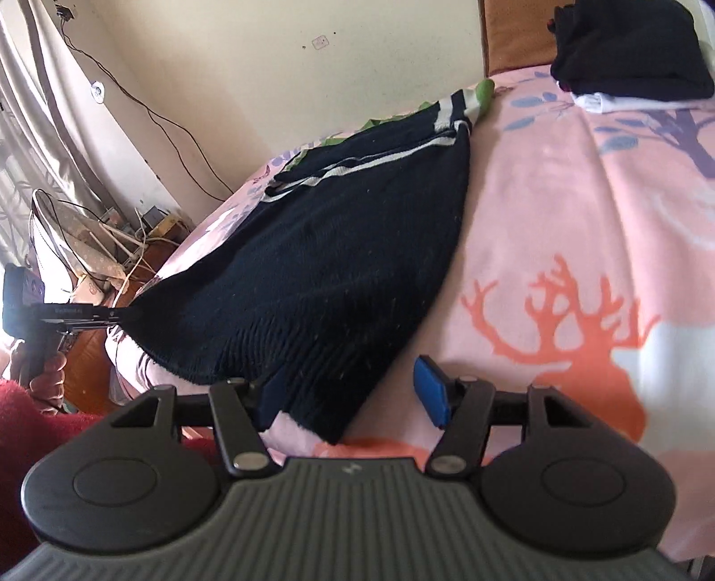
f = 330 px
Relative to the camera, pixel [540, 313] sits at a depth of 5.6 inches.
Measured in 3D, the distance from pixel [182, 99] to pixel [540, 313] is 38.2 inches.
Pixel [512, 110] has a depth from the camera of 12.9 inches.
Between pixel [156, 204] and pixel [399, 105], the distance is 30.0 inches.
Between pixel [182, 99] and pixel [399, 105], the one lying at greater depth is pixel [182, 99].
